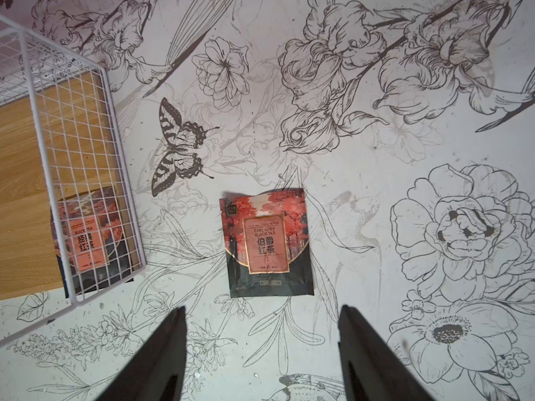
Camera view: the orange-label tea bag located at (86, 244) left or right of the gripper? left
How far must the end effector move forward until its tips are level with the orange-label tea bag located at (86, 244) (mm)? 136mm
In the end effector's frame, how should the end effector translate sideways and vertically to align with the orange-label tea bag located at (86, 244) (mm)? left by 176mm / down by 81mm
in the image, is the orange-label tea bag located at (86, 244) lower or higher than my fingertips higher
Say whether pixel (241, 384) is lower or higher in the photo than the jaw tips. lower
